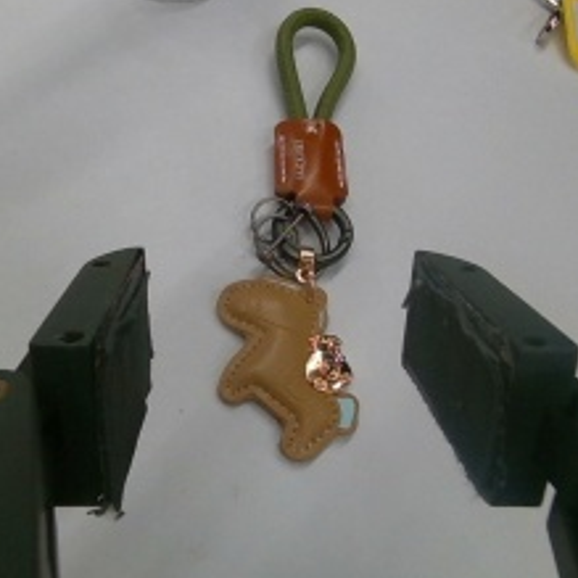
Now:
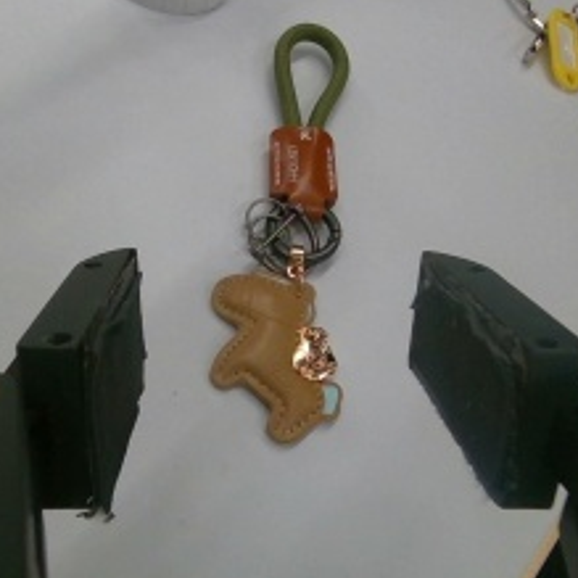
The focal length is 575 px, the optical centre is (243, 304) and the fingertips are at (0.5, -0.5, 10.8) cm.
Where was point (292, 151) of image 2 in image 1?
[298, 145]
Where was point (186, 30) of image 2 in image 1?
[181, 18]
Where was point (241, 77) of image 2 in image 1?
[241, 68]
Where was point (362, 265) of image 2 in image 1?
[376, 265]
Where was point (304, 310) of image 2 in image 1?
[316, 316]
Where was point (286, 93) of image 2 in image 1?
[290, 84]
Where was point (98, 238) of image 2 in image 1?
[96, 243]
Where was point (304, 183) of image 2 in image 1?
[312, 180]
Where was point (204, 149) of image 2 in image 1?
[205, 145]
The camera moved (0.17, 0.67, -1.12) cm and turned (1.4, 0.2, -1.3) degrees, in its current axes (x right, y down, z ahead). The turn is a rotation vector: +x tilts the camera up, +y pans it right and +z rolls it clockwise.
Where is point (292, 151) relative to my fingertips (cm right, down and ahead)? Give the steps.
In image 1: (298, 145)
Lens distortion: small
Corrected for the turn = (298, 145) rotated by (-1.4, -0.2, 1.3) degrees = (299, 161)
Disparity in y = 161 - 151 = 10 px
Pixels from centre = 161 - 304 = -143 px
Depth = (focal length * move down - pixels from centre * move ahead) / disparity = (575 * 0.67 - (-143) * (-1.12)) / 10 = (385.25 - 160.16) / 10 = 225.09 / 10 = 22.5 cm
Right of the camera = (x - centre x) * depth / focal length = (292 - 243) * 22.5 / 575 = 1.9 cm
Down from the camera = (y - centre y) * depth / focal length = (151 - 304) * 22.5 / 575 = -6.0 cm
From the fingertips = (right, down, depth) - fingertips = (1.9, -6.0, 22.5) - (0.5, -0.5, 10.8) = (1.4, -5.5, 11.7) cm
Between the fingers? no
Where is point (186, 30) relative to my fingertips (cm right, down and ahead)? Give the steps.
In image 1: (181, 18)
Lens distortion: small
Corrected for the turn = (181, 18) rotated by (-1.4, -0.2, 1.3) degrees = (186, 34)
Disparity in y = 34 - 30 = 4 px, too small to triangulate
Depth by eye: about 25.0 cm
Right of the camera = (x - centre x) * depth / focal length = (186 - 243) * 25.0 / 575 = -2.5 cm
Down from the camera = (y - centre y) * depth / focal length = (30 - 304) * 25.0 / 575 = -11.9 cm
From the fingertips = (right, down, depth) - fingertips = (-2.5, -11.9, 25.0) - (0.5, -0.5, 10.8) = (-3.0, -11.4, 14.2) cm
Between the fingers? no
